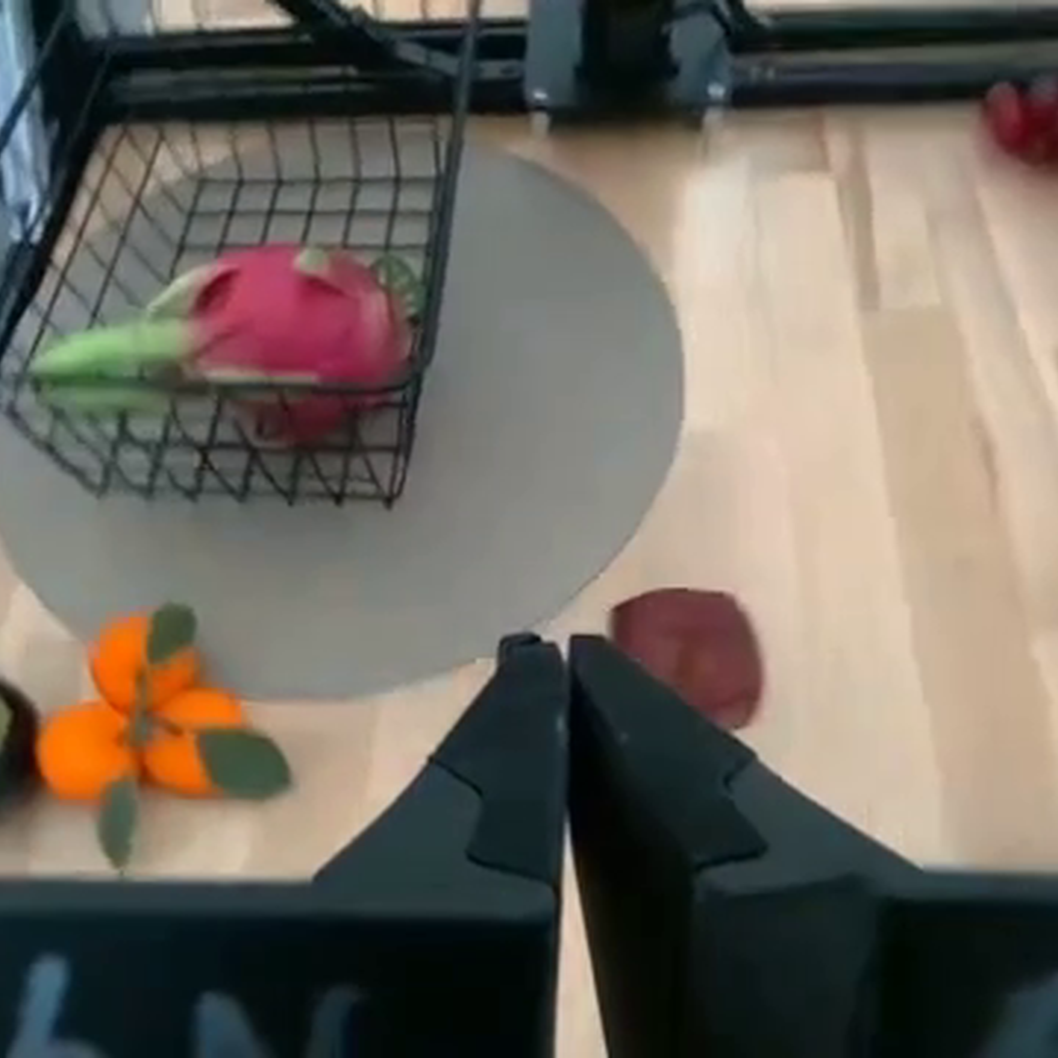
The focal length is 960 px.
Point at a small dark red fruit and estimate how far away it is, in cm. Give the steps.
Pixel: (689, 648)
Edges: (639, 594), (762, 690)
Span in pixels = √((762 - 639)² + (690 - 594)²) = 156 px
Actual span ≈ 5.6 cm
Distance from the camera = focal length × actual span / span in pixels = 960 × 5.6 / 156 = 34.5 cm
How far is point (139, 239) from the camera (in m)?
0.582
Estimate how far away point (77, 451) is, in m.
0.502
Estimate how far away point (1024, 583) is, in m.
0.429
